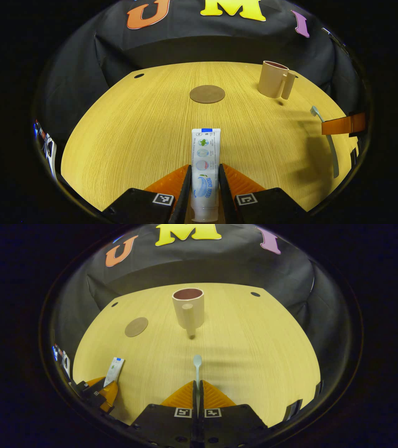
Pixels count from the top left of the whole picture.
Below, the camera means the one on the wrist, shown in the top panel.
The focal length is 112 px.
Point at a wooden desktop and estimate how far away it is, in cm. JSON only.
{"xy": [137, 133], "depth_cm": 17.4}
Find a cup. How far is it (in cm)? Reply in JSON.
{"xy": [274, 83], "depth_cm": 21.8}
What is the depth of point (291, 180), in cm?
10.7
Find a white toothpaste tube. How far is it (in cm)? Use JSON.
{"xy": [205, 168], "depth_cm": 12.1}
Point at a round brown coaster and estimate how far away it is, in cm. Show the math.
Location: (207, 94)
Endpoints: (189, 94), (225, 94)
Size in the image = 225 - 189 = 36 px
True size ~ 8.4 cm
Distance from the camera = focal length * true size / size in the image = 112 * 8.4 / 36 = 26.1 cm
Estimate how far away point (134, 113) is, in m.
0.21
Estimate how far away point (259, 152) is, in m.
0.15
